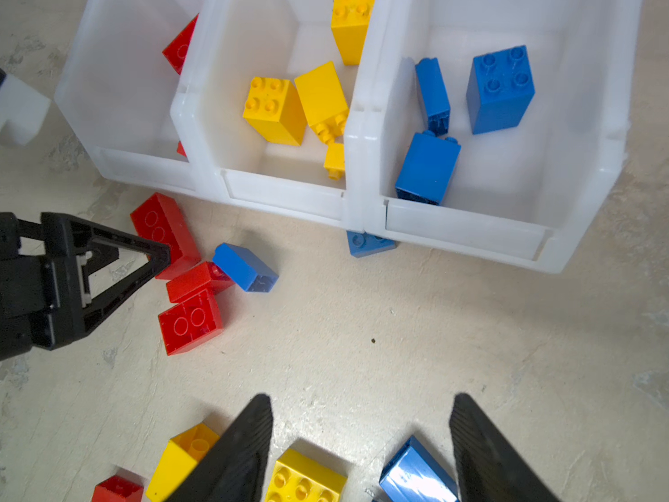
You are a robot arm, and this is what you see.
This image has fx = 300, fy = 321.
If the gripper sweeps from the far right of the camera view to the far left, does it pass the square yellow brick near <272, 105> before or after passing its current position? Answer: after
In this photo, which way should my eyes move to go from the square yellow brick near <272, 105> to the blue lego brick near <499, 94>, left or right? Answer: right
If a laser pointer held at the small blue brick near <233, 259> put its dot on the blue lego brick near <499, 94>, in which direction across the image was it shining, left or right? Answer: right
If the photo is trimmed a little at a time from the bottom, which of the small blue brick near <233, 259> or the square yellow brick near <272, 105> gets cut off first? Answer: the small blue brick
